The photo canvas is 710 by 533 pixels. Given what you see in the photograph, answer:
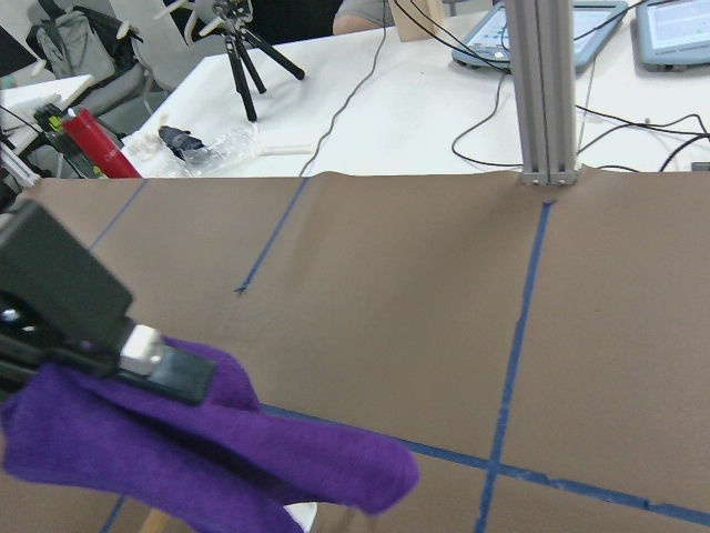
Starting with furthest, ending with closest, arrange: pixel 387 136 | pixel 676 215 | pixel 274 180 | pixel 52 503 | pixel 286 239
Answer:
pixel 387 136 → pixel 274 180 → pixel 286 239 → pixel 52 503 → pixel 676 215

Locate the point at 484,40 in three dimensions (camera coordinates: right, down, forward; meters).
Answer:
(0.275, -0.482, 1.102)

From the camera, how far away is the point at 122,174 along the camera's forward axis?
3.955 feet

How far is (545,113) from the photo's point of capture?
594 millimetres

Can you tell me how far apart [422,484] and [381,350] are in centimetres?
16.2

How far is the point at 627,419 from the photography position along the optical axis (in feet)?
1.54

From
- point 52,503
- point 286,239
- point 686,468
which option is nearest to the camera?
point 686,468

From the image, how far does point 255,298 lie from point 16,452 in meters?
0.52

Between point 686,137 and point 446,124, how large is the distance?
1.342 feet

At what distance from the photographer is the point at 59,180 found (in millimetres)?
1220

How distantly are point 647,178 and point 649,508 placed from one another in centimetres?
39.2

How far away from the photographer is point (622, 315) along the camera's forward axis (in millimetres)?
533

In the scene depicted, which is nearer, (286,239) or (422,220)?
(422,220)

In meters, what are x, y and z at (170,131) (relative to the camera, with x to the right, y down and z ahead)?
(-0.480, -0.344, 1.324)

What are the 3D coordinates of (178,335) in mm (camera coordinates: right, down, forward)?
(-258, 103, 743)

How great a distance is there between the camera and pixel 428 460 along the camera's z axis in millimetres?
507

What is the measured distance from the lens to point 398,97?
1139 millimetres

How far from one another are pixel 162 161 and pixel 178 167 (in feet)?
0.33

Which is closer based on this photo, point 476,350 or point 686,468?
point 686,468

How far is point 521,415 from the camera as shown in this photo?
1.655ft

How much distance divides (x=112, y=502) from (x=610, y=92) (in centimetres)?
99.3

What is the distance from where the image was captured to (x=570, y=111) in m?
0.58

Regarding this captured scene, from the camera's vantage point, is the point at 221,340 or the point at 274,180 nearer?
the point at 221,340
